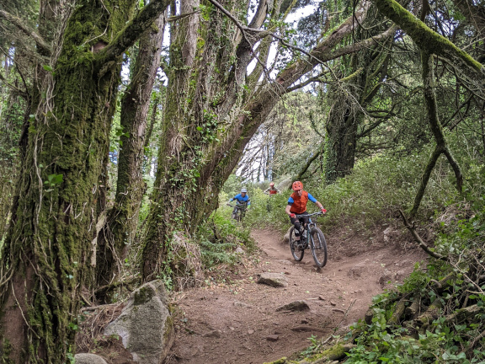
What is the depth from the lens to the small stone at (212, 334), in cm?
524.6
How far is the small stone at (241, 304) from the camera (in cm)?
619.7
